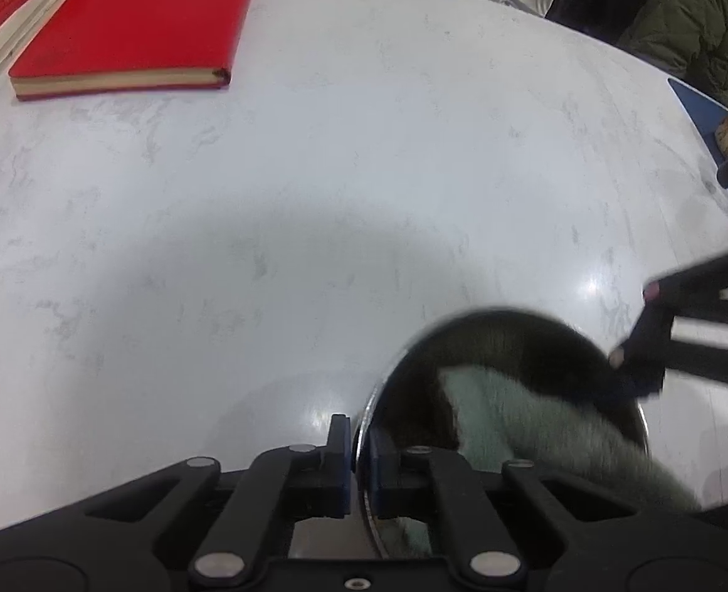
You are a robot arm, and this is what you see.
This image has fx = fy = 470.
### Can you estimate how far point (394,23) is from the red book @ (141,20)? Give it in meters. Tell me briefly.
0.216 m or so.

### Camera-to-red book @ (141,20) range? Give it in meters. Answer in a sentence.
I'd say 0.284 m.

### Which one's further back, point (466,71) or the worktop @ (285,202)? Tell me briefly.
Farther: point (466,71)

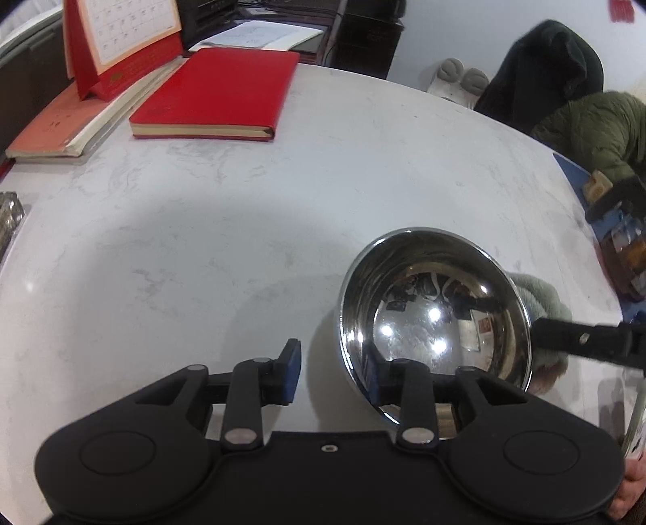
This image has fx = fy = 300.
### Can you estimate how far the table @ (242,226) is from the bowl @ (434,306)? Give it in meters. Tell me briefly.
0.156 m or so.

### Camera-to-table @ (242,226) range? Give it in meters. Answer in a sentence.
I'd say 0.231 m.

### Which one's further back, the bowl @ (434,306) or point (541,63)? Tell me briefly.
Farther: point (541,63)

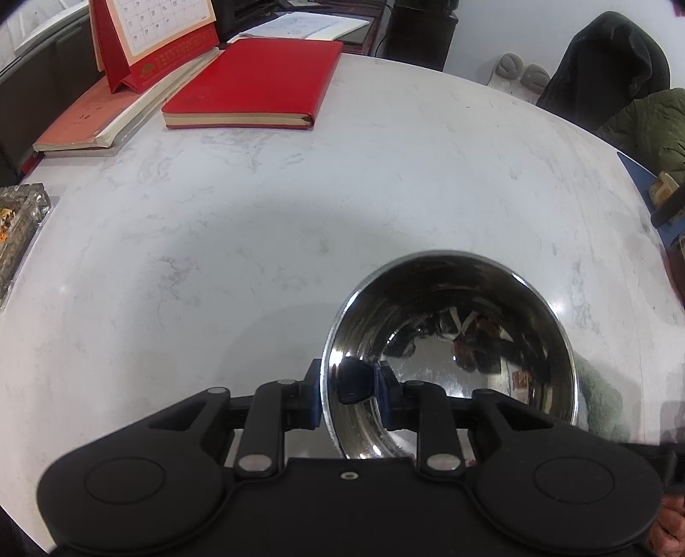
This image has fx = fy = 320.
### Can you estimate how far the red notebook @ (257,81) is from the white marble table @ (257,223)? Give it in meters. Tell me briefly.
0.201 m or so.

### Camera-to-point (553,306) range? Give it in meters. Answer in a sentence.
I'd say 0.219 m.

### Which one's further back, the shiny steel bowl @ (454,355) or the white marble table @ (257,223)? Tell me briefly.
Farther: the white marble table

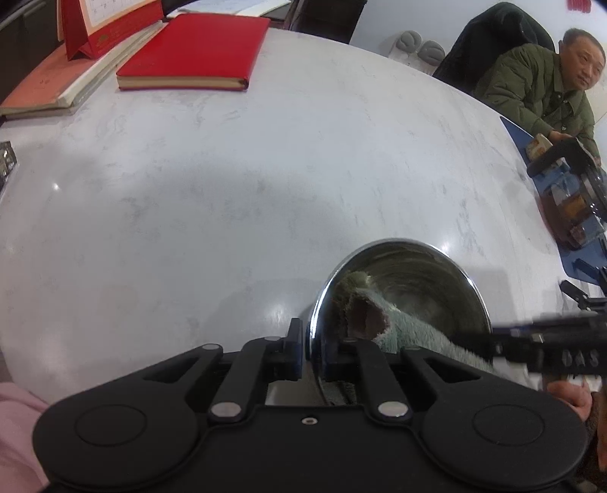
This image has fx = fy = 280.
### Can you estimate how far the shiny steel bowl @ (417,280) is from point (487,137)? Give it in meters. Tell me briefly.
0.388 m or so.

### Camera-to-shiny steel bowl @ (417,280) range? Give it in meters. Answer in a sentence.
I'd say 0.191 m.

### Which one's further back, point (383,79) or the white marble table @ (227,182)? Tell me briefly.
Farther: point (383,79)

